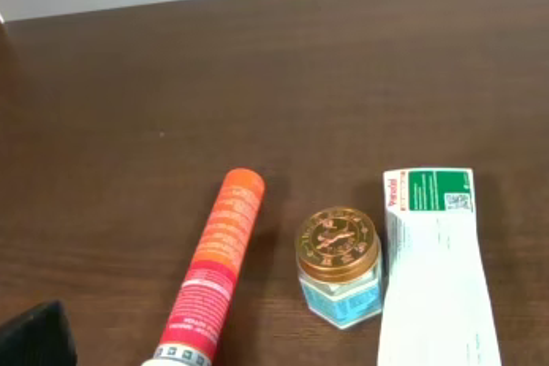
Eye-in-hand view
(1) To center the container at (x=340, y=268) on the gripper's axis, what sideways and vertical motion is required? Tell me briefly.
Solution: Shift 0.3 inches to the right and 3.2 inches down.
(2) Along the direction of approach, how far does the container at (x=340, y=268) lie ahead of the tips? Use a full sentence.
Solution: Along where the gripper points, the separation between its tips and the container at (x=340, y=268) is 4.6 inches.
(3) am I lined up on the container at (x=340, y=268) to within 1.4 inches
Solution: nope
